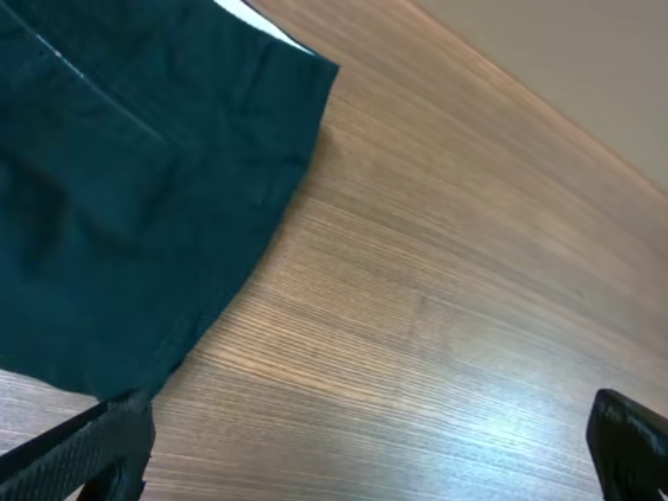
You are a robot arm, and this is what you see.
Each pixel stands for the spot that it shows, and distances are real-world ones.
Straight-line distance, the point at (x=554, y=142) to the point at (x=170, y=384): 455 mm.
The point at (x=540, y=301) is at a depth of 433 mm.
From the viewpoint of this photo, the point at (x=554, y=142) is 492 mm away.
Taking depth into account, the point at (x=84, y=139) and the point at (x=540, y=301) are 399 mm apart.
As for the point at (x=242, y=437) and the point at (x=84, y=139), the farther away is the point at (x=242, y=437).
